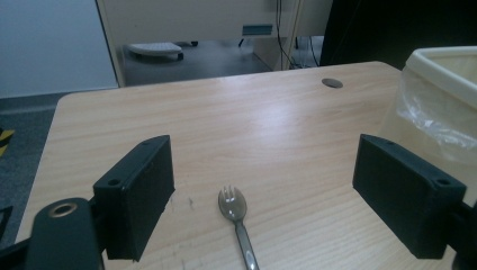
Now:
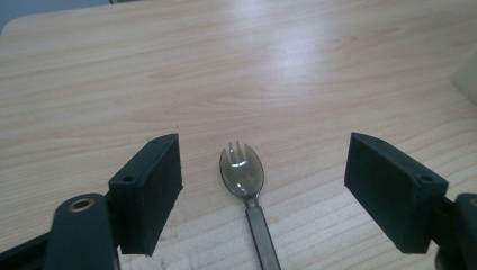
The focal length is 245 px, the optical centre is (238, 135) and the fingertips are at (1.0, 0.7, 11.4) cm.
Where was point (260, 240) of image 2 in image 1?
[244, 246]
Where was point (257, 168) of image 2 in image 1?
[242, 202]
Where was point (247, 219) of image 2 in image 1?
[236, 234]
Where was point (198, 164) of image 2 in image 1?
[203, 201]
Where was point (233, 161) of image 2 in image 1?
[226, 197]
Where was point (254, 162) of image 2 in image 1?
[240, 199]
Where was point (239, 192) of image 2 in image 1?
[230, 217]
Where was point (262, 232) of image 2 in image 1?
[245, 241]
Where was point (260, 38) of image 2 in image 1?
[244, 116]
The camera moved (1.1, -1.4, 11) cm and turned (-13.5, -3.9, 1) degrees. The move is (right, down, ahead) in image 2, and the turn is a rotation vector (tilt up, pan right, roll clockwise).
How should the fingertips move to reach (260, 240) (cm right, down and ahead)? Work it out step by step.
Match in image 1: (244, 246)
Lens distortion: small
Without the rotation = (244, 246) rotated by (13.5, 3.9, -1) degrees = (261, 182)
Shift in y = 182 - 240 = -58 px
Pixels from centre = 182 - 135 = 47 px
Depth = (focal length · move down - pixels from centre · move ahead) / shift = (245 · (-1.4) - 47 · 11) / (-58) = (-343 - 517) / (-58) = -860 / (-58) = 14.8 cm
Right of the camera = (x - centre x) · depth / focal length = (260 - 238) · 14.8 / 245 = 1.3 cm
Down from the camera = (y - centre y) · depth / focal length = (240 - 135) · 14.8 / 245 = 6.3 cm
From the fingertips = (right, down, depth) - fingertips = (1.3, 6.3, 14.8) - (1.0, 0.7, 11.4) = (0.3, 5.6, 3.4) cm
Between the fingers? no
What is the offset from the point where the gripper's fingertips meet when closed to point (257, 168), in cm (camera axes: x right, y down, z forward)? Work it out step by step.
Match in image 1: (242, 202)
Lens distortion: small
Without the rotation = (242, 202) rotated by (13.5, 3.9, -1) degrees = (259, 143)
Shift in y = 143 - 168 = -25 px
Pixels from centre = 143 - 135 = 8 px
Depth = (focal length · move down - pixels from centre · move ahead) / shift = (245 · (-1.4) - 8 · 11) / (-25) = (-343 - 88) / (-25) = -431 / (-25) = 17.2 cm
Right of the camera = (x - centre x) · depth / focal length = (257 - 238) · 17.2 / 245 = 1.3 cm
Down from the camera = (y - centre y) · depth / focal length = (168 - 135) · 17.2 / 245 = 2.3 cm
From the fingertips = (right, down, depth) - fingertips = (1.3, 2.3, 17.2) - (1.0, 0.7, 11.4) = (0.3, 1.6, 5.8) cm
Between the fingers? no
